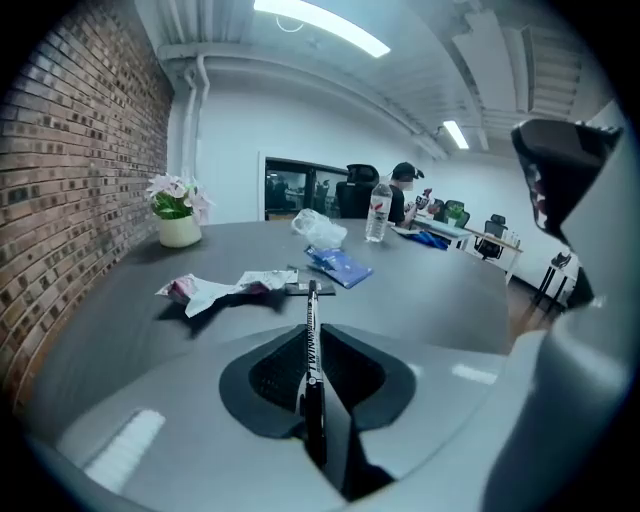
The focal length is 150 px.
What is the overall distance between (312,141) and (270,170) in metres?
0.82

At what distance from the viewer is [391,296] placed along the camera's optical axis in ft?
0.75

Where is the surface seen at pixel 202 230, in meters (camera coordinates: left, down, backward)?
(0.402, -0.081, -0.470)

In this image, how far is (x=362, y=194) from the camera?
3.577 feet

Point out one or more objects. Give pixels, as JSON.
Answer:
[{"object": "slim black-and-white marker pen", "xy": [311, 321]}]

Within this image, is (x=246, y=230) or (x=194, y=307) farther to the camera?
(x=246, y=230)

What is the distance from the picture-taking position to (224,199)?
1852mm

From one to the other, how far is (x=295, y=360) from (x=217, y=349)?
0.10 meters

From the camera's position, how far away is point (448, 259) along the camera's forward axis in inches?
16.34

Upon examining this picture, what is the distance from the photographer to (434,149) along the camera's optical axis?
2.51m

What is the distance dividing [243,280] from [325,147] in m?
2.71

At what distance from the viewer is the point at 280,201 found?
2.44m

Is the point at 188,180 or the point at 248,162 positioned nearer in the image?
the point at 188,180

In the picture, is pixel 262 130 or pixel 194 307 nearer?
pixel 194 307

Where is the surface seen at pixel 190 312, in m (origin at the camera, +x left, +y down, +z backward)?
(0.135, 0.065, -0.132)

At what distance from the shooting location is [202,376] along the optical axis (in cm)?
9.3

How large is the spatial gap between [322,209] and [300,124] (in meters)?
1.52

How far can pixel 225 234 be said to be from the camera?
1.467ft
